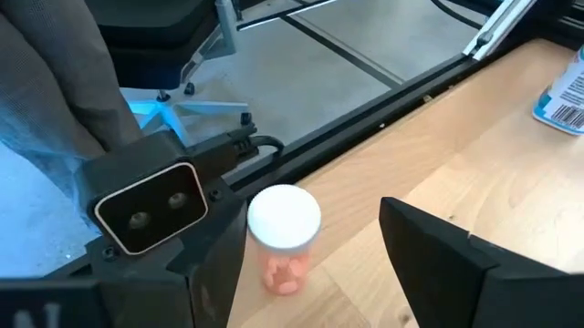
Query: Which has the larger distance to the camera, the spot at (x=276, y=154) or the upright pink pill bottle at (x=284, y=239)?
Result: the spot at (x=276, y=154)
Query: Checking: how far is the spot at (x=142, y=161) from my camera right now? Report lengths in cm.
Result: 13 centimeters
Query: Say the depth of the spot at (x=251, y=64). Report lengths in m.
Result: 1.74 meters
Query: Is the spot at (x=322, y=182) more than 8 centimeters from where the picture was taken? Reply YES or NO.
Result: YES
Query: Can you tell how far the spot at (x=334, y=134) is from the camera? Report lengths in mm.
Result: 221 millimeters
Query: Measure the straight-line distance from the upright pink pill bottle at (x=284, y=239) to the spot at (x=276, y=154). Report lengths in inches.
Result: 4 inches
